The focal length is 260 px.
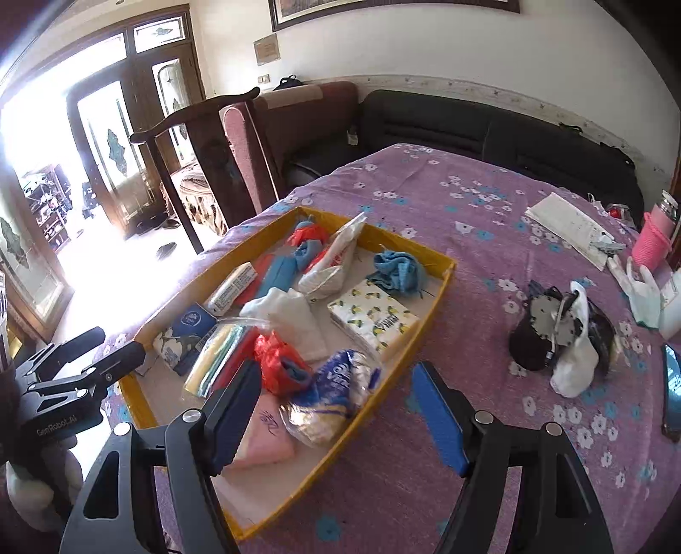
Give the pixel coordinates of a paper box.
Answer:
(566, 230)

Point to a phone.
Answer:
(673, 392)

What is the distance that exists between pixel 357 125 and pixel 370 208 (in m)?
1.44

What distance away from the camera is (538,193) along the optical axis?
0.43m

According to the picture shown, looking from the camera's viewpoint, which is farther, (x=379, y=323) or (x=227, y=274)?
(x=227, y=274)

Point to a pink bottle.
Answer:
(651,243)

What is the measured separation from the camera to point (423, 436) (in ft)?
0.59

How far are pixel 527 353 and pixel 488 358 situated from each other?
0.136ft

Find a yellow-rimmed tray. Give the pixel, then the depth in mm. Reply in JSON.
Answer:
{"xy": [447, 273], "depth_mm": 262}

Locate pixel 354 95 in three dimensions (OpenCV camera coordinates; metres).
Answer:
(0.130, -1.405, 1.457)

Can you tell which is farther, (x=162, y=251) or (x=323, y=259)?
(x=162, y=251)

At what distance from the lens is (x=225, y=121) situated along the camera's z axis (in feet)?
3.55

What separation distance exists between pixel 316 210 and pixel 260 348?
210 millimetres

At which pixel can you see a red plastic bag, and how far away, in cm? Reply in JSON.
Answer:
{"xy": [279, 362], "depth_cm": 18.4}

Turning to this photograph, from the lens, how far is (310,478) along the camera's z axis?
0.14 m

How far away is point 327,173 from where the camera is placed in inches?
49.76

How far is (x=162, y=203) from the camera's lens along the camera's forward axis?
2310 mm

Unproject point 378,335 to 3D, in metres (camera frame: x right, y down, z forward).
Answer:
(0.036, 0.035, 0.220)

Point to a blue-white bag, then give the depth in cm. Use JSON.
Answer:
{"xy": [341, 388], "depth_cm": 18.3}

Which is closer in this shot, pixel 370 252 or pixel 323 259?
pixel 323 259

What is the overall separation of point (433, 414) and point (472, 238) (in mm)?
317

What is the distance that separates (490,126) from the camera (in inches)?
39.50

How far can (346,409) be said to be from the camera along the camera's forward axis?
171mm
